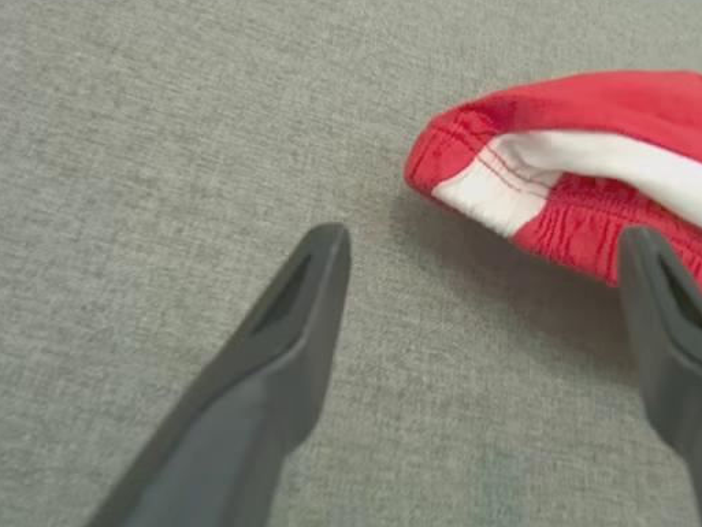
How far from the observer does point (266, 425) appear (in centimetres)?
8.0

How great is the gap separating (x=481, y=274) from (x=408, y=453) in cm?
5.0

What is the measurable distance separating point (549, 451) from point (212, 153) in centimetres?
10.6

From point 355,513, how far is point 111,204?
3.25 inches

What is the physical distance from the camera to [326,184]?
0.561 feet

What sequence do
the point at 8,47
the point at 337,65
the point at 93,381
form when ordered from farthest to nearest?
the point at 337,65 > the point at 8,47 > the point at 93,381

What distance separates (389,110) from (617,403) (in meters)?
0.101

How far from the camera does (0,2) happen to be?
175mm

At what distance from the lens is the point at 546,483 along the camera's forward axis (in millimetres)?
145

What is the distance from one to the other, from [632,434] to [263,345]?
0.362 feet

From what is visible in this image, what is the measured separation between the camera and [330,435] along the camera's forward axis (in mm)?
140

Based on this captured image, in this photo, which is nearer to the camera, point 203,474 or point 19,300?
point 203,474

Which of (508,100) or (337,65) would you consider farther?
(337,65)

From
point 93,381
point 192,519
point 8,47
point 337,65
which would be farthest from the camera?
point 337,65

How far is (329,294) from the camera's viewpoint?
9.6cm

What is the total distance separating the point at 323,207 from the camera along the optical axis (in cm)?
16.7

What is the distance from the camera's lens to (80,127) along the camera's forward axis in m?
0.161

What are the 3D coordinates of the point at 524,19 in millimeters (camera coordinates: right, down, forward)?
(66, -93, 242)

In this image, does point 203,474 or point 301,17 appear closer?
point 203,474

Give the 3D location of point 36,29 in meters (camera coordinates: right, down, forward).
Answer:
(-0.077, -0.058, 0.174)

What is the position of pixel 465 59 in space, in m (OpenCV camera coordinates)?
(0.038, -0.068, 0.216)

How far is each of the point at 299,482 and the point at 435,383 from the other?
0.036 metres

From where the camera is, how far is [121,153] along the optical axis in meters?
0.161
